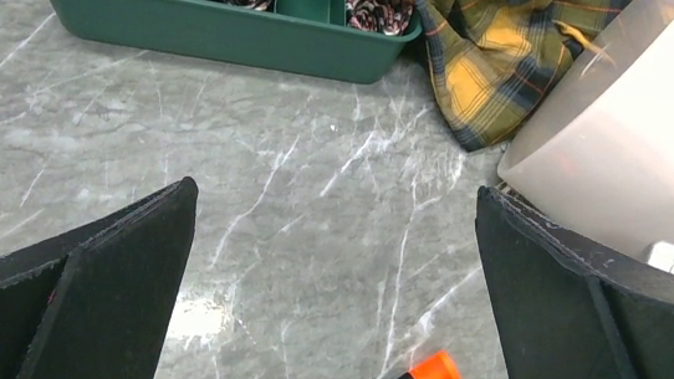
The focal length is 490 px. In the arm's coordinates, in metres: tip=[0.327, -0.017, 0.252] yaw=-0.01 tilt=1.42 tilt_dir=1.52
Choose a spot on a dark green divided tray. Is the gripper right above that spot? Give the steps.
Dark green divided tray: pixel (154, 9)
Going straight down, the gripper lands at: (254, 323)
Gap right in the picture ≈ -0.107 m
Gap up in the picture ≈ 0.206 m
Picture right, in the arm's axes = (cos(yaw), sin(yaw)) = (cos(-0.01), sin(-0.01)) = (1.000, -0.010)
Picture up, in the arm's axes = (-sin(yaw), cos(yaw)) = (0.010, 1.000)
Move = gap right × picture right + gap up × picture up = -0.107 × (1.000, -0.010) + 0.206 × (0.010, 1.000) = (-0.105, 0.207) m
Target = tip + move = (0.327, -0.017) + (-0.105, 0.207) = (0.222, 0.190) m
Distance to move = √((-0.105)² + 0.207²) = 0.232 m
Lined up (within 0.02 m)? 0.232 ≥ 0.02, so no
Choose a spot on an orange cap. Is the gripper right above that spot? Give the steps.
Orange cap: pixel (437, 375)
Going straight down, the gripper lands at: (254, 323)
Gap right in the picture ≈ 0.132 m
Gap up in the picture ≈ -0.032 m
Picture right, in the arm's axes = (cos(yaw), sin(yaw)) = (cos(-0.01), sin(-0.01)) = (1.000, -0.010)
Picture up, in the arm's axes = (-sin(yaw), cos(yaw)) = (0.010, 1.000)
Move = gap right × picture right + gap up × picture up = 0.132 × (1.000, -0.010) + (-0.032) × (0.010, 1.000) = (0.132, -0.033) m
Target = tip + move = (0.327, -0.017) + (0.132, -0.033) = (0.459, -0.050) m
Distance to move = √(0.132² + (-0.033)²) = 0.136 m
Lined up (within 0.02 m)? 0.136 ≥ 0.02, so no
